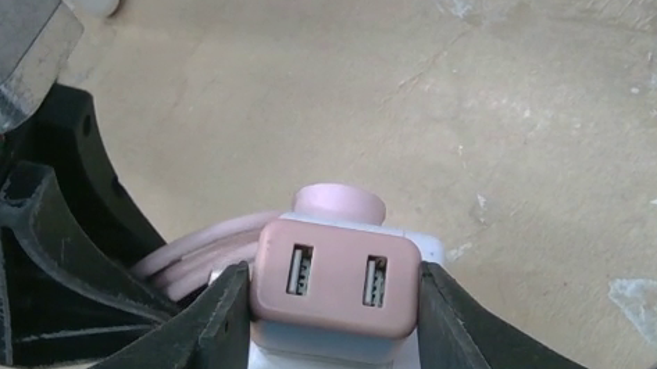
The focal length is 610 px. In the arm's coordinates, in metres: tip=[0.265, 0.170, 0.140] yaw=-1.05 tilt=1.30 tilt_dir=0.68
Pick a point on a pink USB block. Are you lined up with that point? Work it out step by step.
Pink USB block: pixel (335, 275)
Going straight down, the gripper lands at: (336, 269)
Gap right in the image ≈ 0.009 m
Gap up in the image ≈ -0.006 m
Image right, in the arm's axes = (cos(yaw), sin(yaw)) = (cos(-1.05), sin(-1.05)) = (0.498, -0.867)
Image up, in the arm's axes = (-sin(yaw), cos(yaw)) = (0.867, 0.498)
Move = gap right × image right + gap up × image up = 0.009 × (0.498, -0.867) + (-0.006) × (0.867, 0.498) = (-0.001, -0.011) m
Target = tip + move = (0.265, 0.170) + (-0.001, -0.011) = (0.264, 0.159) m
Distance to move = √((-0.001)² + (-0.011)²) = 0.011 m
Lined up (within 0.02 m)? 0.011 < 0.02, so yes
